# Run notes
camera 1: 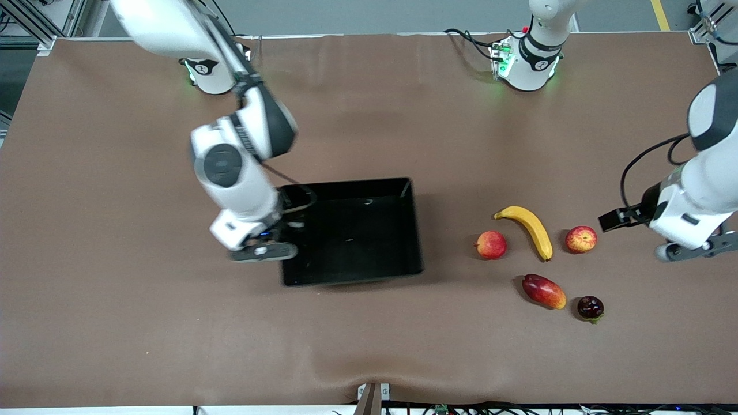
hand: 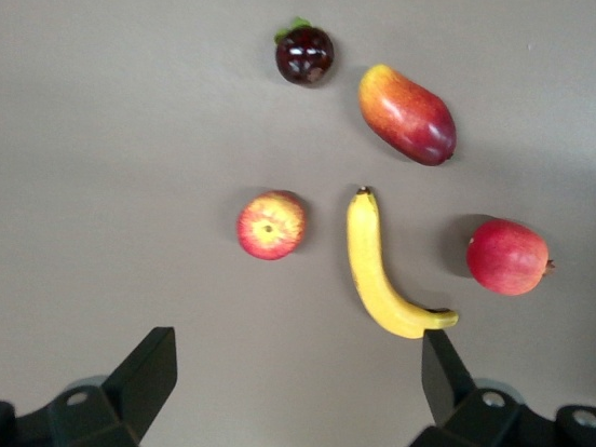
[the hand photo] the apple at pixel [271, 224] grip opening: 0.071 meters
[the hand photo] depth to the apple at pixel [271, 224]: 0.432 meters
